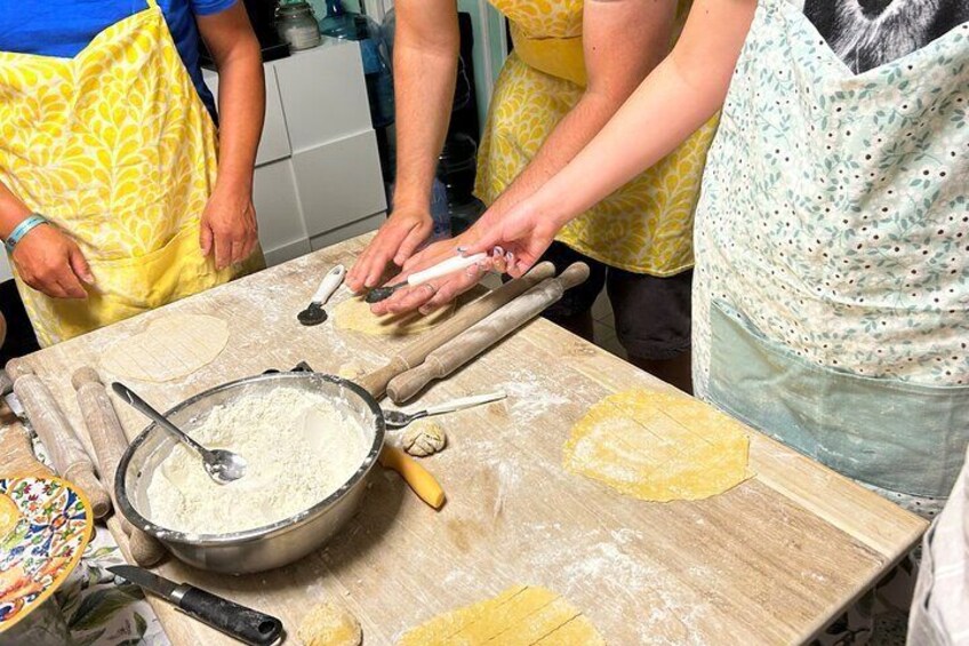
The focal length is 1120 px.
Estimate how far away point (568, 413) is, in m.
1.339
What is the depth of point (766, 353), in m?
1.310
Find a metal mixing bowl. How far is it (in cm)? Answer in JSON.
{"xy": [261, 537], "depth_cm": 109.2}
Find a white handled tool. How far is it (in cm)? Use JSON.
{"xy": [440, 408], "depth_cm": 136.4}
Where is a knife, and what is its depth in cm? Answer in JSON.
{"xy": [208, 608], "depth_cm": 111.0}
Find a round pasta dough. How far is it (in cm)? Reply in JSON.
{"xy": [659, 447], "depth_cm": 126.8}
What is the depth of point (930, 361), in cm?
117.8
